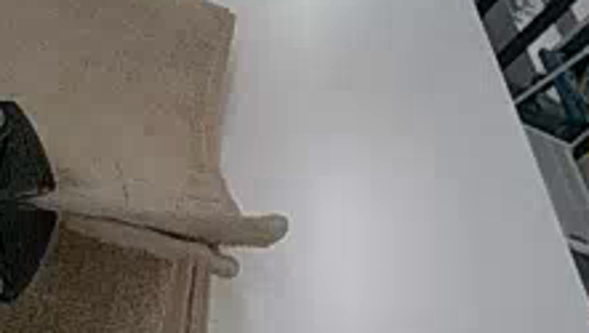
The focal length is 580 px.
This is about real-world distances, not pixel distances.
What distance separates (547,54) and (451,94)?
8.122ft

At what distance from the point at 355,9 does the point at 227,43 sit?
7.99 inches

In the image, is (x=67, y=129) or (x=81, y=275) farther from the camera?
(x=67, y=129)

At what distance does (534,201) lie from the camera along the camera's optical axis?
0.49 metres

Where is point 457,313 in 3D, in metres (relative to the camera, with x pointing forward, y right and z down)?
(0.363, 0.100, 0.091)

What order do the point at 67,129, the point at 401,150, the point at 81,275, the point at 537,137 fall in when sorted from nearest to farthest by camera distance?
the point at 81,275 < the point at 67,129 < the point at 401,150 < the point at 537,137

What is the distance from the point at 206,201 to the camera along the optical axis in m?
0.29

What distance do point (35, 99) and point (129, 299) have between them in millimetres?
114

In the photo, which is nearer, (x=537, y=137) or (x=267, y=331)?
(x=267, y=331)

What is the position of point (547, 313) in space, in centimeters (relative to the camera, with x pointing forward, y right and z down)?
(41.0, 17.4, 10.2)

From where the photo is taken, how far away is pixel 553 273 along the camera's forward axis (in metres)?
0.44

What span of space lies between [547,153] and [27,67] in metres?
2.32

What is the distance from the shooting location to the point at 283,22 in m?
0.46

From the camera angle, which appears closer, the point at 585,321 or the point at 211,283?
the point at 211,283

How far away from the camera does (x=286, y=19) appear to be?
466 millimetres

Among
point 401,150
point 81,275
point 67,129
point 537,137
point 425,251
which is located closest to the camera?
point 81,275

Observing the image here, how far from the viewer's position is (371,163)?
1.345 feet

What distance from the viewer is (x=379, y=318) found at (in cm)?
32.8

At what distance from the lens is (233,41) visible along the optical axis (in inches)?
16.20

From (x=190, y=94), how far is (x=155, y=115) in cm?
2.8

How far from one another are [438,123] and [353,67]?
0.09 metres

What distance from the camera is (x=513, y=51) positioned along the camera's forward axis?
2248 mm

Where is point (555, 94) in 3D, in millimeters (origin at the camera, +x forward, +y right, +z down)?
(2753, 1181, -324)
